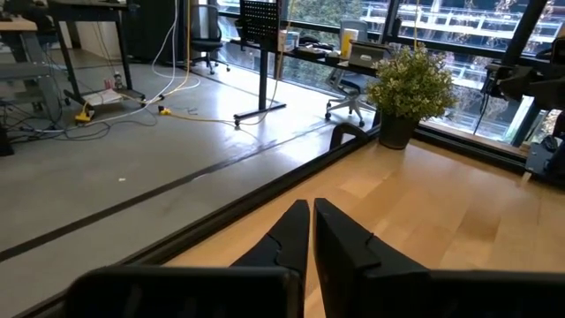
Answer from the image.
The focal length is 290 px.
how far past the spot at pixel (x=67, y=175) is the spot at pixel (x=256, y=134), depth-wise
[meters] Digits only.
0.85
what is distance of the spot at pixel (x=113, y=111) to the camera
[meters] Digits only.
2.93
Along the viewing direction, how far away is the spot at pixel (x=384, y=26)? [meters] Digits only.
3.24
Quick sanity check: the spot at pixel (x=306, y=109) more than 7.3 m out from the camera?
No.
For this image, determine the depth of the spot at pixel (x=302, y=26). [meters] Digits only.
3.81
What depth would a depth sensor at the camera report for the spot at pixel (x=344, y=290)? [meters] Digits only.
0.07
